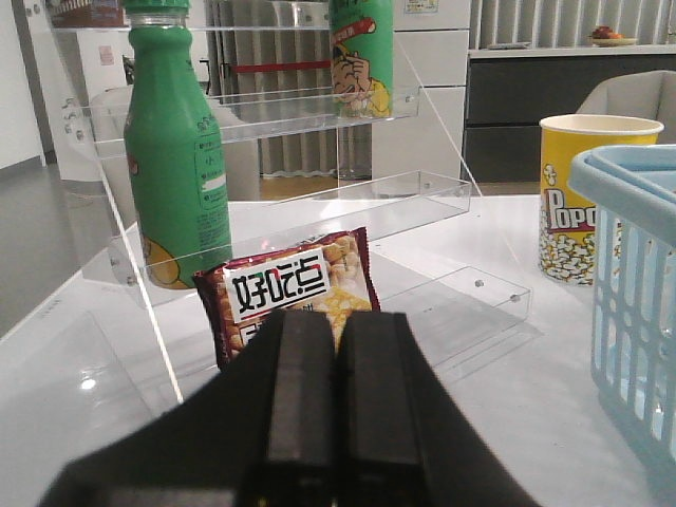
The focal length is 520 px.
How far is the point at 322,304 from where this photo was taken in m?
0.386

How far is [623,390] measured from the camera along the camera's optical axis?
1.189 ft

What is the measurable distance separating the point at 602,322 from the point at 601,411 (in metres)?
0.071

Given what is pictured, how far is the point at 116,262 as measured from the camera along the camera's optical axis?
388mm

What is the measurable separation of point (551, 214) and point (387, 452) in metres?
0.568

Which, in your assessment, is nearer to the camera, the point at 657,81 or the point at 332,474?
the point at 332,474

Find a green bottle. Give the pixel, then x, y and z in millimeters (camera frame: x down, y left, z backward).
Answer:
(174, 157), at (-48, 110, -349)

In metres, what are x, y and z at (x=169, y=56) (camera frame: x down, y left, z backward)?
(-0.114, 0.111, -0.341)

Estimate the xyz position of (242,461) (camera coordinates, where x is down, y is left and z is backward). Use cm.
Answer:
(2.9, 1.2, -6.7)

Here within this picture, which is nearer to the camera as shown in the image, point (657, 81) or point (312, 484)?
point (312, 484)

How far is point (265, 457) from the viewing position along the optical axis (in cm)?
6.9

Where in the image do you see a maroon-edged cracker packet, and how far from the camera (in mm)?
(287,296), 370 mm

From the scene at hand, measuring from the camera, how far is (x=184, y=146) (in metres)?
0.349

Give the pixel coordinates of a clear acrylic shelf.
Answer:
(317,200)

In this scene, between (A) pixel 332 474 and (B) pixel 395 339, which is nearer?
(A) pixel 332 474

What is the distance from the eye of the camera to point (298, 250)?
38.1 centimetres

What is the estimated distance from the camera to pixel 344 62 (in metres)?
0.527

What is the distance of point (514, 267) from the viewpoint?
25.43 inches

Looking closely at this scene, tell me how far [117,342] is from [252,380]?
18.67 inches

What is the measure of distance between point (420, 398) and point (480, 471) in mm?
16
